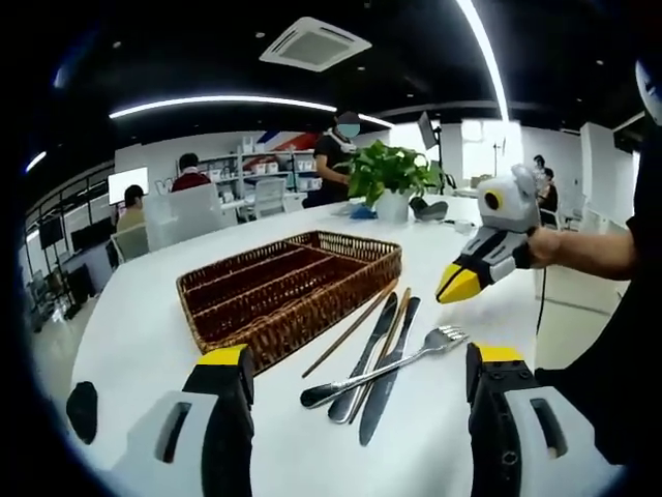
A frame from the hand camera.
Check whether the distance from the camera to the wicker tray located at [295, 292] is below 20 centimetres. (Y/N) N
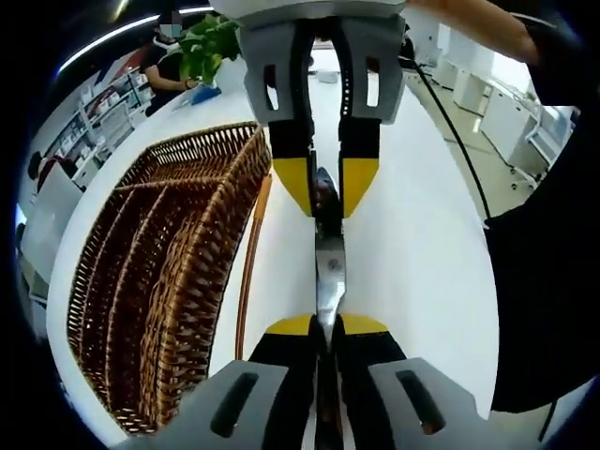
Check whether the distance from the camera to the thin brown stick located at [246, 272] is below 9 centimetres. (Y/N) N
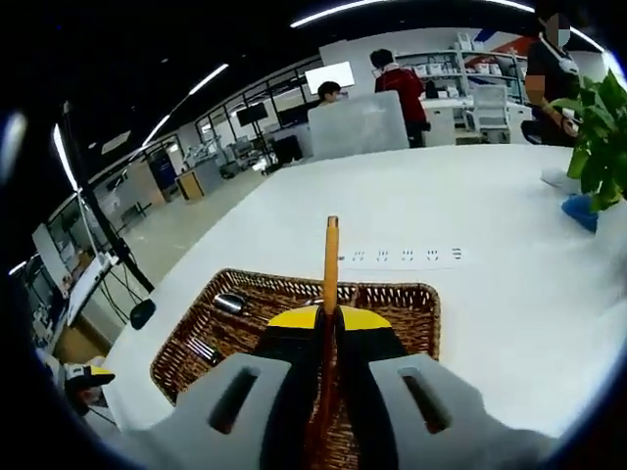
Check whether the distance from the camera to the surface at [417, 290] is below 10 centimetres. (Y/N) N
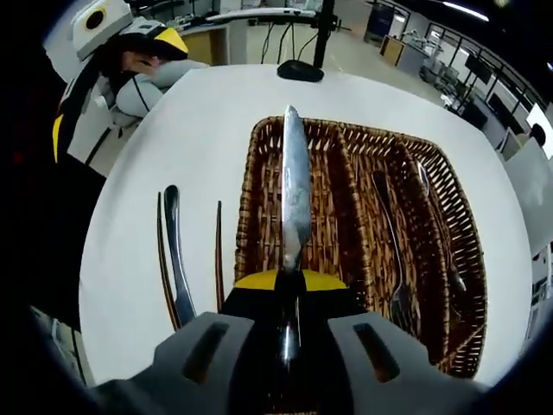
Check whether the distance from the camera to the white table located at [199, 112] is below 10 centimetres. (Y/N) N
